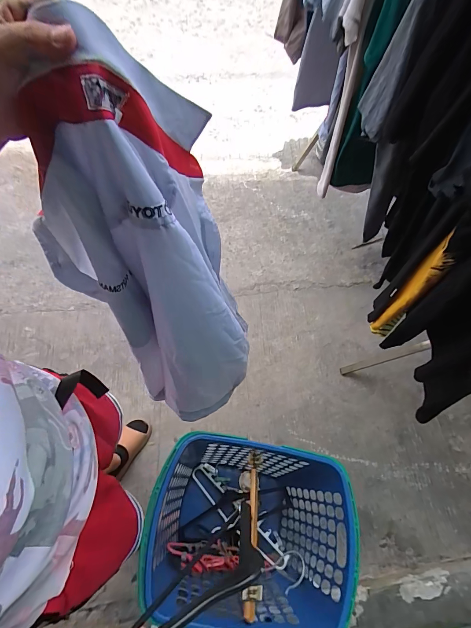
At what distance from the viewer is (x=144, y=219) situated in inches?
12.45

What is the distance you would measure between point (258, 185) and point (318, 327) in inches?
33.47

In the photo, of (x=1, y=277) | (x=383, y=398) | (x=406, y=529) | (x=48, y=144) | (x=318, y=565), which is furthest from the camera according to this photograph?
(x=1, y=277)

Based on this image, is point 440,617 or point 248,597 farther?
point 440,617

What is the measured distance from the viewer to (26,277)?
4.514ft

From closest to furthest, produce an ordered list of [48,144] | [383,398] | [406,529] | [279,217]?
[48,144] < [406,529] < [383,398] < [279,217]

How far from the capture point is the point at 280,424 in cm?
116.4

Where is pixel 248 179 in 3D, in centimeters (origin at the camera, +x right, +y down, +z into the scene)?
(7.3, -71.6, 170.4)

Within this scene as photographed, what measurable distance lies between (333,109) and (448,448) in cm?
124.1

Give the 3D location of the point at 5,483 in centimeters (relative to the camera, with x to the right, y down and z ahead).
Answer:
(-17.3, 12.8, 23.9)

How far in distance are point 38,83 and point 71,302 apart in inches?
48.56

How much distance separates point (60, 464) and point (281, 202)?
156.7 cm

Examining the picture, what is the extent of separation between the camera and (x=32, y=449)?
0.30 metres

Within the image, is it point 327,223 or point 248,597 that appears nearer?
point 248,597

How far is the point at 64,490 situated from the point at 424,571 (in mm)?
1140

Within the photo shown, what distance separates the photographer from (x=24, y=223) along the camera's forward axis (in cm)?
146.0

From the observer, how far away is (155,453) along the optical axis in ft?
3.63

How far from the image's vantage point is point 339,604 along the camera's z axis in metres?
0.64

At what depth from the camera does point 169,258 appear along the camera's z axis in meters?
0.36

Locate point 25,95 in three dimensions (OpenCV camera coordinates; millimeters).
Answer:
(-158, -165, 247)

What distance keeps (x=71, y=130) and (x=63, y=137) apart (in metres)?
0.01

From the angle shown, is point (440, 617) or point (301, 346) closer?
point (440, 617)

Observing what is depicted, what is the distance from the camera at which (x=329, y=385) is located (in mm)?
1240
